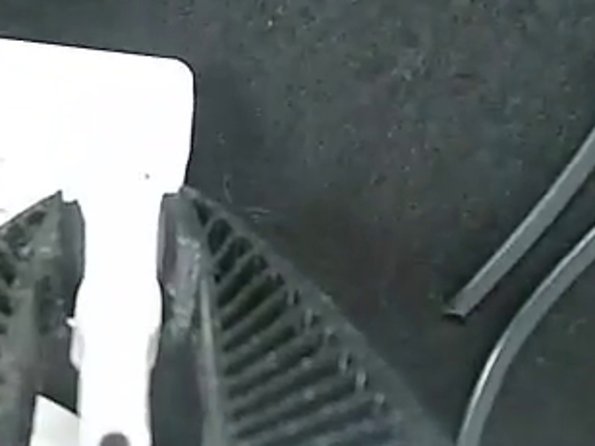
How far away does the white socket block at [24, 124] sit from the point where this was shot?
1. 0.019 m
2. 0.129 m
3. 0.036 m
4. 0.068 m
2. 0.129 m
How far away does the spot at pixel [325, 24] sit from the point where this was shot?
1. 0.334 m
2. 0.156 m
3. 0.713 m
2. 0.156 m
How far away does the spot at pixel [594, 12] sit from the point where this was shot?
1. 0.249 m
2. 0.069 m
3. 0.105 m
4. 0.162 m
4. 0.162 m
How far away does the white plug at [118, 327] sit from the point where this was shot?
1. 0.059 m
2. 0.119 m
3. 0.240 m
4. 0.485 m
2. 0.119 m
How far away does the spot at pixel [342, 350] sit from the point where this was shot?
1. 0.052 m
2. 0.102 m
2. 0.102 m
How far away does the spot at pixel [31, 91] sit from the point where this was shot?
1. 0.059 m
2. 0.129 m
2. 0.129 m
